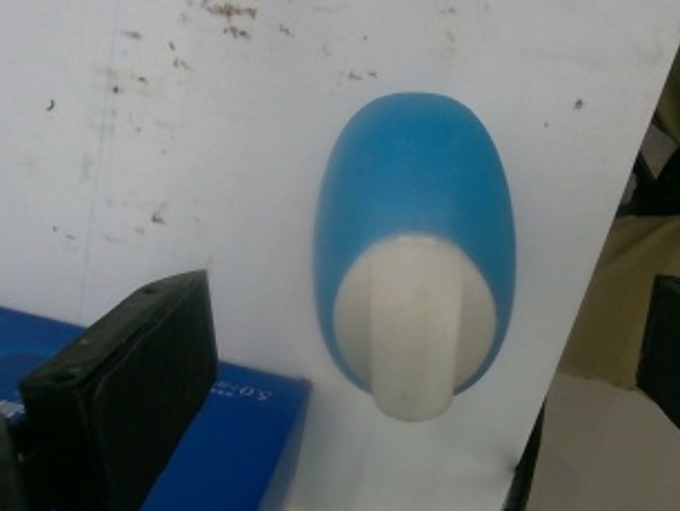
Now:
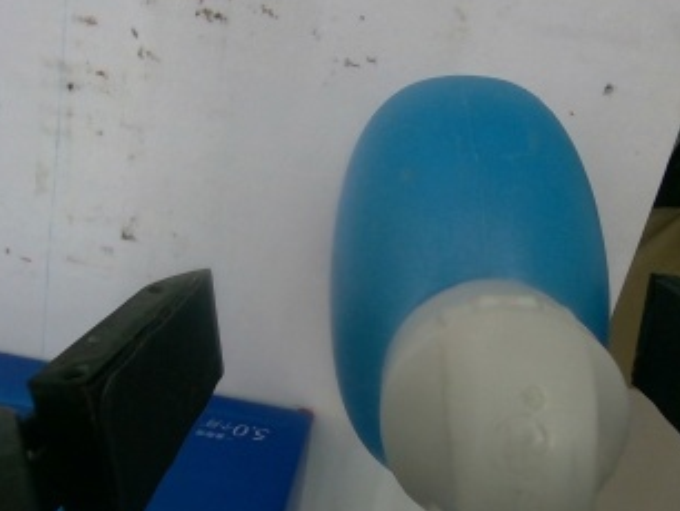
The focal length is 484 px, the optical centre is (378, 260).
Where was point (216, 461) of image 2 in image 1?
[225, 413]
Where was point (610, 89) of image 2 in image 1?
[580, 105]
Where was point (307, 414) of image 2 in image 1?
[307, 384]
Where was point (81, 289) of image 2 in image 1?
[115, 265]
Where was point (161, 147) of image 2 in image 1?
[189, 144]
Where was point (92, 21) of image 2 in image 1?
[136, 35]
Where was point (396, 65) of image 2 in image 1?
[393, 79]
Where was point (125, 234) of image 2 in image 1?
[155, 217]
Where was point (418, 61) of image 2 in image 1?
[413, 75]
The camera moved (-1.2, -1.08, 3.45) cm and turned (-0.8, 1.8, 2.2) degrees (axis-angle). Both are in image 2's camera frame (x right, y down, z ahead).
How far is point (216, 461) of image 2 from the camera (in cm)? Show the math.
Match in image 1: (225, 413)
Lens distortion: small
Without the rotation = (225, 413) rotated by (0.8, -1.8, -2.2) degrees = (215, 413)
Disparity in y = 413 − 461 = -48 px
Pixels from centre = 413 − 260 = 153 px
Depth = (focal length × move down − pixels from centre × move ahead) ÷ disparity = (484 × (-1.08) − 153 × 3.45) ÷ (-48) = (-522.72 − 527.85) ÷ (-48) = -1050.57 ÷ (-48) = 21.9 cm
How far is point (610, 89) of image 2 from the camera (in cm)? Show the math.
Match in image 1: (580, 105)
Lens distortion: small
Without the rotation = (580, 105) rotated by (0.8, -1.8, -2.2) degrees = (557, 92)
Disparity in x = 557 − 610 = -53 px
Pixels from centre = 557 − 378 = 179 px
Depth = (focal length × move right − pixels from centre × move ahead) ÷ disparity = (484 × (-1.2) − 179 × 3.45) ÷ (-53) = (-580.8 − 617.55) ÷ (-53) = -1198.35 ÷ (-53) = 22.6 cm
